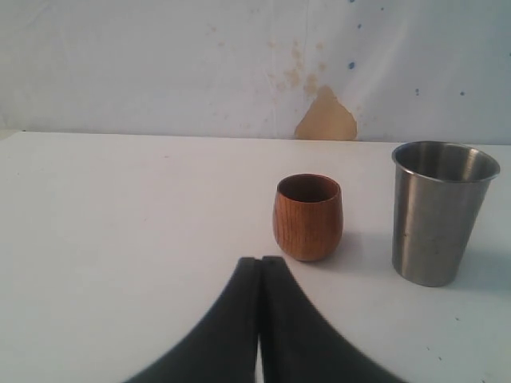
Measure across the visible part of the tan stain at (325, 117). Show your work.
Actual size: about 9.7 cm
Edges: (325, 85), (325, 140)
Size in the image = 140 - 85 = 55 px
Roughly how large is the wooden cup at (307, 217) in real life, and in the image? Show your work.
Actual size: about 9.7 cm
Edges: (307, 174), (307, 260)
Size in the image = 260 - 174 = 86 px
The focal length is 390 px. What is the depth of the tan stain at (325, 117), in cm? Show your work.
Distance = focal length * actual size / size in the image = 390 * 9.7 / 55 = 68.8 cm
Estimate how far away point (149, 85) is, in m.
0.699
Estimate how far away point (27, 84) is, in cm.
73.3
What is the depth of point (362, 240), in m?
0.454
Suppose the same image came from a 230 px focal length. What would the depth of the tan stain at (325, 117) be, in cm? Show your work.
Distance = focal length * actual size / size in the image = 230 * 9.7 / 55 = 40.6 cm
